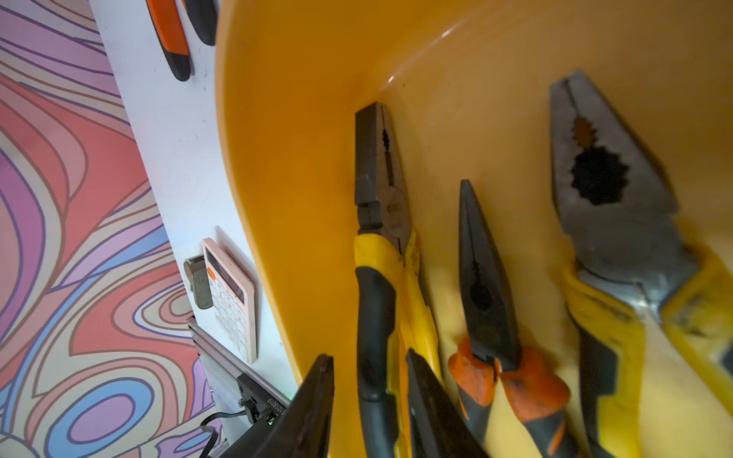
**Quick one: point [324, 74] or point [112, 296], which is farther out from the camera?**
point [112, 296]

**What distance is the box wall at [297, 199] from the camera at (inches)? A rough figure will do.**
4

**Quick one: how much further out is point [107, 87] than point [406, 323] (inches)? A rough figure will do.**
11

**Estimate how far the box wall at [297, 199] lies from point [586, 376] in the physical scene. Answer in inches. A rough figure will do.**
5

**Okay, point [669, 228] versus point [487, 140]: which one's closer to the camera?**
point [669, 228]

